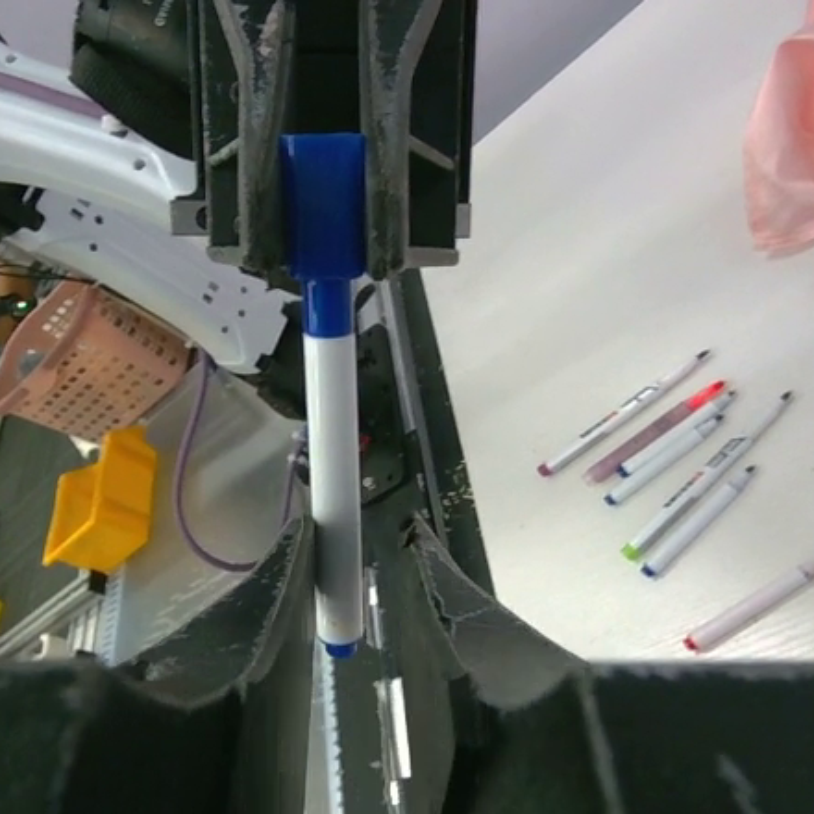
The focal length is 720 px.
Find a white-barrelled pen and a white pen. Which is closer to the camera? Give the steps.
White-barrelled pen: pixel (720, 500), depth: about 41.5 cm
White pen: pixel (785, 587), depth: about 37.3 cm
Comparison: 37.3 < 41.5
Closer: white pen
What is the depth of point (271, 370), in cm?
56.6
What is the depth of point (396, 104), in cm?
11.3
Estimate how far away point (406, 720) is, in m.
0.505
